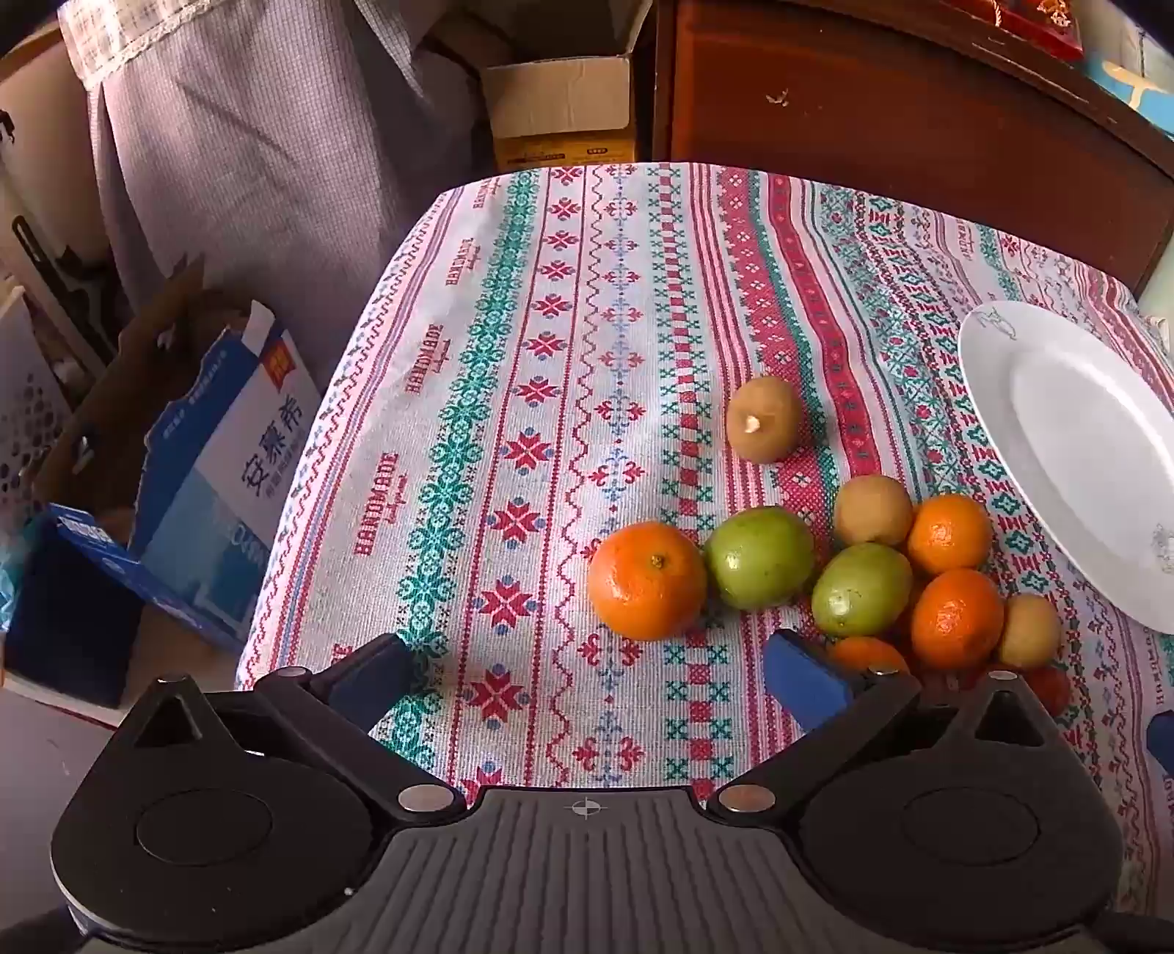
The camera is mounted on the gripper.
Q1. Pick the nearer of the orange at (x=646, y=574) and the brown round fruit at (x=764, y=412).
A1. The orange

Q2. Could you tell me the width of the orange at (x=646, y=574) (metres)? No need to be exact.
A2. 0.03 m

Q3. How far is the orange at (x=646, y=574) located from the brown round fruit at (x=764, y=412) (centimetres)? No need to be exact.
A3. 8 cm

